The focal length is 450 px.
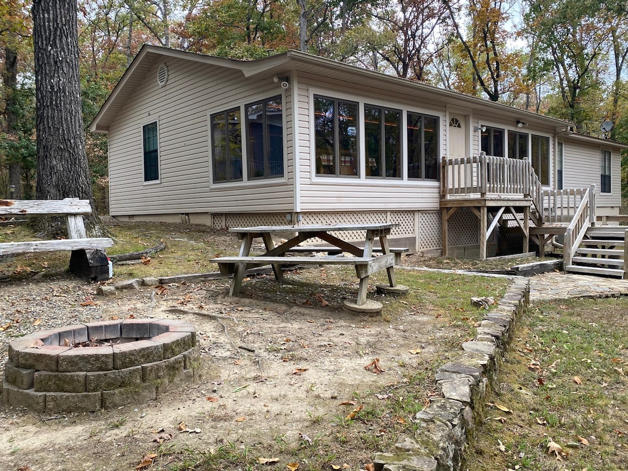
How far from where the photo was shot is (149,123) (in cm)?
1398

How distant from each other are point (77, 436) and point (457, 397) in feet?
7.07

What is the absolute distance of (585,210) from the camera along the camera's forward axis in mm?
11977

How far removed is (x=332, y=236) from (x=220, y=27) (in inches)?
784

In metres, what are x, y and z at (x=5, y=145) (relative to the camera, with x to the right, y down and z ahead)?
(-11.63, -3.40, 17.09)

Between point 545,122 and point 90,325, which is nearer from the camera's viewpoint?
point 90,325

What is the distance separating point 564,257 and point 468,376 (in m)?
9.34

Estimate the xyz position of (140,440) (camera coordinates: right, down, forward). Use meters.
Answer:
(-0.90, 1.07, 2.36)

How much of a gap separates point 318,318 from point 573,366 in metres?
2.46

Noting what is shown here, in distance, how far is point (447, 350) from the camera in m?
3.89

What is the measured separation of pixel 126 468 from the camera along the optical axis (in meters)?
2.12

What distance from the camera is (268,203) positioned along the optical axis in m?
10.0

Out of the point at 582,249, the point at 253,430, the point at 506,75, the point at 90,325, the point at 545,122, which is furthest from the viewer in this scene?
the point at 506,75

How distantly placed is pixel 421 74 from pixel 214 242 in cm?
2103

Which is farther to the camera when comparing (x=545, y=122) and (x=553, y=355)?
(x=545, y=122)

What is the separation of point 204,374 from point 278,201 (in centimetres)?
675

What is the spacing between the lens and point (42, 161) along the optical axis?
7086 mm

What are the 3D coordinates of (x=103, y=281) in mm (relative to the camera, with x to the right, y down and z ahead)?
(-2669, 588, 5762)

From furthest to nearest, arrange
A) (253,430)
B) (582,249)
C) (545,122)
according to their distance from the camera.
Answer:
(545,122)
(582,249)
(253,430)

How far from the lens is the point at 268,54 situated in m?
21.3

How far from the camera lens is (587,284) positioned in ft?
28.9

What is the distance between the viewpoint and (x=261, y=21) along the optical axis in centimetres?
2186

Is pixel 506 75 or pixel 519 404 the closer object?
pixel 519 404
